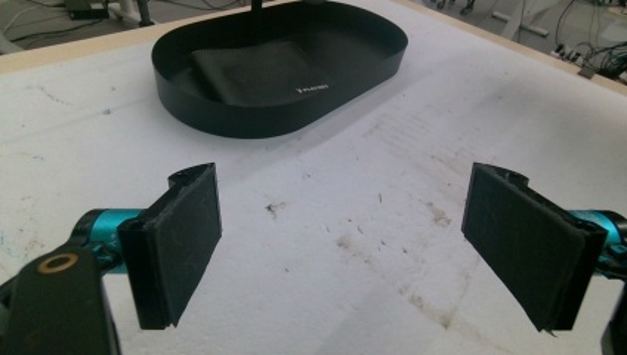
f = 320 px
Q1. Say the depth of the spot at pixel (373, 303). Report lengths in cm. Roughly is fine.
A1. around 17 centimeters

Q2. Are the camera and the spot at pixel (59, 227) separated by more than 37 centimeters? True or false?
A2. false

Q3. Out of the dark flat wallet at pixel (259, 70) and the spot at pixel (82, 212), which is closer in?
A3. the spot at pixel (82, 212)

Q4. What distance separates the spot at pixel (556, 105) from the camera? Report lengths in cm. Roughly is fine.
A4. around 38 centimeters

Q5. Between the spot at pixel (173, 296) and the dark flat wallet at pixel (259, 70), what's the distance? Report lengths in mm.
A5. around 250 millimeters

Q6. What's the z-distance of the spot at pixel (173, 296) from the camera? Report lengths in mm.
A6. around 75 millimeters

